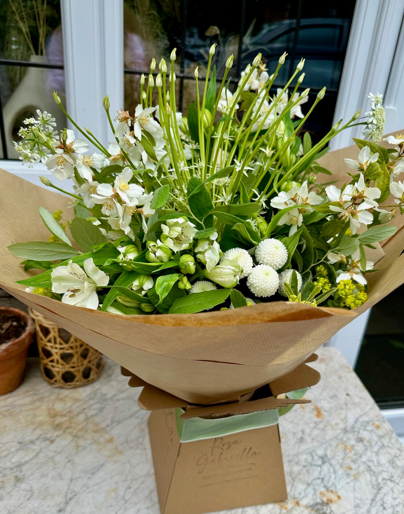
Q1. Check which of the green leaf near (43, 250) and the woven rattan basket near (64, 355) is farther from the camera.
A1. The woven rattan basket, I'd say.

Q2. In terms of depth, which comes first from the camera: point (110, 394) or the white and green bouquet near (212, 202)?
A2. The white and green bouquet near (212, 202) is nearer.

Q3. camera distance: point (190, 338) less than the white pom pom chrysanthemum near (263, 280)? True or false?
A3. true

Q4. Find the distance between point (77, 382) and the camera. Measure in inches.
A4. Point (77, 382) sits about 35.6 inches away.

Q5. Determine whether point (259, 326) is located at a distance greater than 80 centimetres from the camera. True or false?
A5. false

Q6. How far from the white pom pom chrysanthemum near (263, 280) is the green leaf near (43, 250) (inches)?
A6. Just about 9.8 inches.

